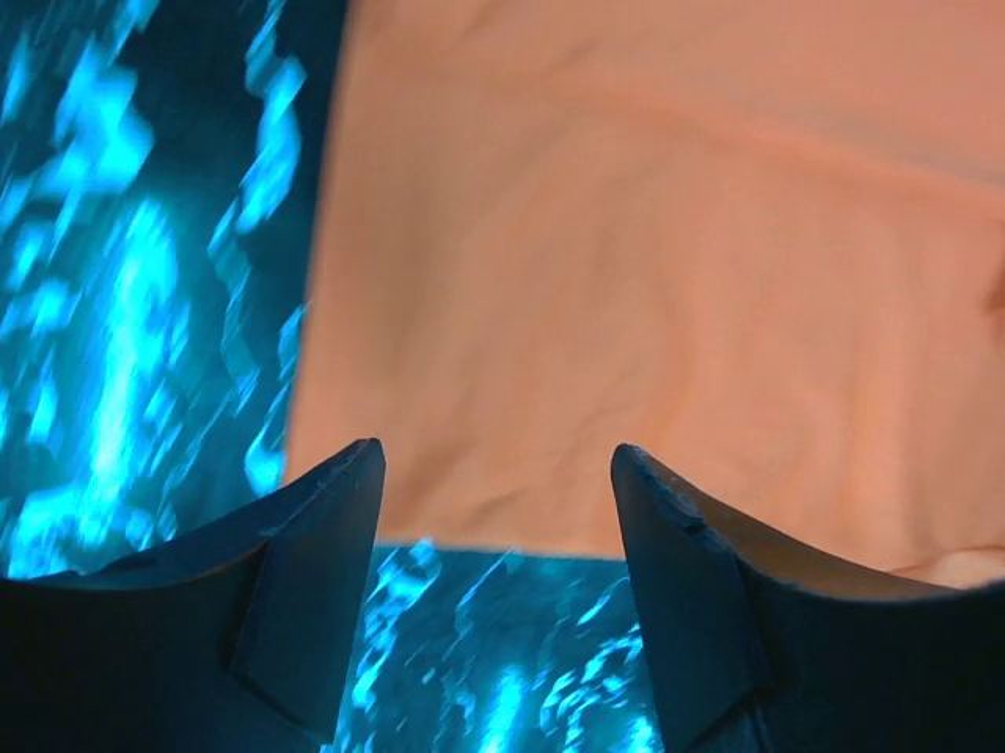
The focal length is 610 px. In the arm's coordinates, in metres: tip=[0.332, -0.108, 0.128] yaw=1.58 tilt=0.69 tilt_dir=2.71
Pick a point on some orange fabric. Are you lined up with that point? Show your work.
Orange fabric: pixel (693, 231)
Spot straight below the gripper: (408, 362)
Offset right in the image ≈ 0.132 m
Offset up in the image ≈ 0.055 m
Image right, in the arm's axes = (cos(yaw), sin(yaw)) = (cos(1.58), sin(1.58)) = (-0.009, 1.000)
Image up, in the arm's axes = (-sin(yaw), cos(yaw)) = (-1.000, -0.009)
Move = offset right × image right + offset up × image up = 0.132 × (-0.009, 1.000) + 0.055 × (-1.000, -0.009) = (-0.056, 0.132) m
Goal = tip + move = (0.332, -0.108) + (-0.056, 0.132) = (0.276, 0.024) m
Length of the move = √((-0.056)² + 0.132²) = 0.143 m
Lined up (within 0.02 m)? 0.143 ≥ 0.02, so no
